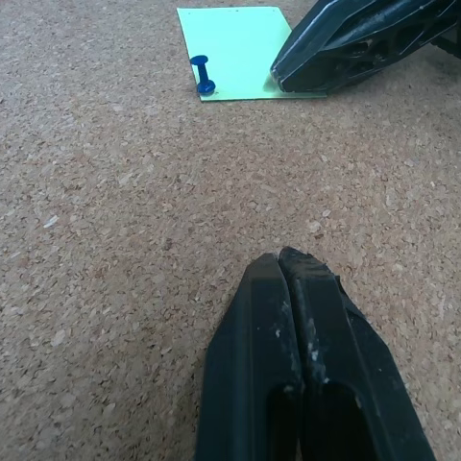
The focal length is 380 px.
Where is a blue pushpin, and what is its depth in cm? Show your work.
Position in the image: (206, 86)
Opposite edges: (198, 56), (207, 94)
Apparent size = √((207 - 198)² + (94 - 56)²) = 39 px
Real size ≈ 1.4 cm
Depth = focal length · real size / apparent size = 380 · 1.4 / 39 = 13.6 cm
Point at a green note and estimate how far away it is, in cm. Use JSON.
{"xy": [240, 38], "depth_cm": 17.7}
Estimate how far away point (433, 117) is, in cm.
15.4
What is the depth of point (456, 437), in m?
0.087
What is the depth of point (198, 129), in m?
0.139
